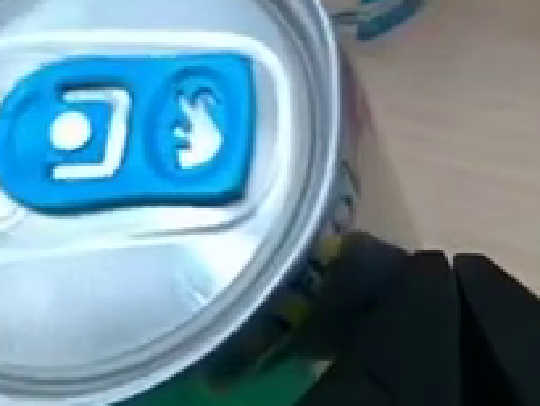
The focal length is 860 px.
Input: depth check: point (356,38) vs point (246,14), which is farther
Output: Between point (246,14) and point (356,38), the one that lies farther from the camera is point (356,38).
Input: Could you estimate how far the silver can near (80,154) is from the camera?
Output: From the lens, the silver can near (80,154) is about 9.6 centimeters away.
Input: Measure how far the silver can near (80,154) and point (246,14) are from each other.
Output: Taking depth into account, the silver can near (80,154) and point (246,14) are 2.4 centimeters apart.
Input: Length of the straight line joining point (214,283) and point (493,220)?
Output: Straight-line distance, point (214,283) to point (493,220): 13.4 centimeters.
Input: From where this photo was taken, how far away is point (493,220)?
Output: As far as I can tell, point (493,220) is 20.8 centimeters from the camera.
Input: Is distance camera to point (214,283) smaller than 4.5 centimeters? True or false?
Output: false
